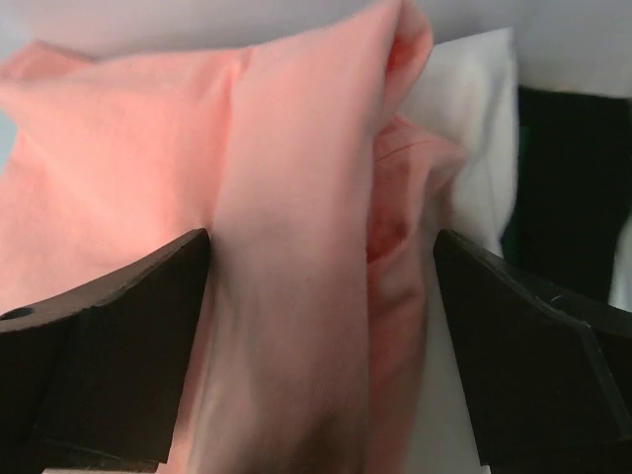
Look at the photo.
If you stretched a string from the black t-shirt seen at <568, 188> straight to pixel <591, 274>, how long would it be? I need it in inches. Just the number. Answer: 2.2
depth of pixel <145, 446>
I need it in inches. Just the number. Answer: 4.1
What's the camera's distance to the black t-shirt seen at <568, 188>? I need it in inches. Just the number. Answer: 8.7
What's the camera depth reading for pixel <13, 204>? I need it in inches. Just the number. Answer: 7.0
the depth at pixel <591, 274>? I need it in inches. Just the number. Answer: 8.6
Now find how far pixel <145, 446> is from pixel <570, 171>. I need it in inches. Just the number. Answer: 10.0
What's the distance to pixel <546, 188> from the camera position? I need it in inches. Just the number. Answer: 8.6
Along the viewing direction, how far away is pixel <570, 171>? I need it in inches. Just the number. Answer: 8.6
